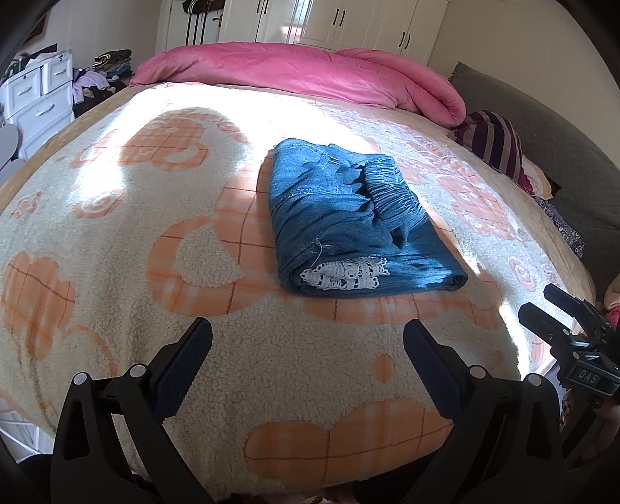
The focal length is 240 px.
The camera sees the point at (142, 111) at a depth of 36 centimeters.
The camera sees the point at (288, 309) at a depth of 16 centimeters.
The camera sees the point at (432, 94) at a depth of 93 centimeters.
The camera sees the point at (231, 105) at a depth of 44 centimeters.
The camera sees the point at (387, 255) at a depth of 19 centimeters.
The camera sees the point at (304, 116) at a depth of 46 centimeters.
